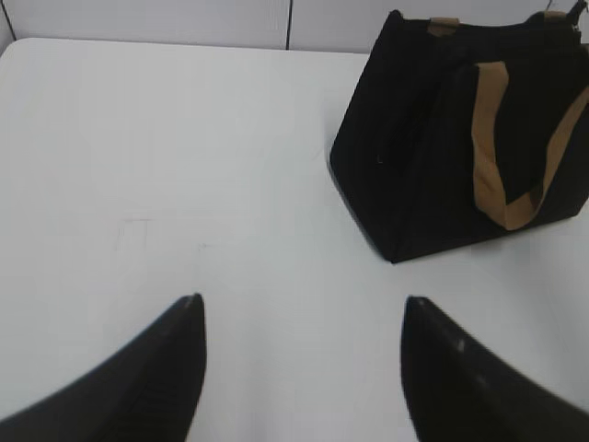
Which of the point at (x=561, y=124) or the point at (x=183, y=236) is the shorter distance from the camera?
the point at (x=561, y=124)

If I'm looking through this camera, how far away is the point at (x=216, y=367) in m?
0.358 m

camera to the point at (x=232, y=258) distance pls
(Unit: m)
0.429 m

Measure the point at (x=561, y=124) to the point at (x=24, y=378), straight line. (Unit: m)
0.456 m

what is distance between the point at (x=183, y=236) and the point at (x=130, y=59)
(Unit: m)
0.341 m

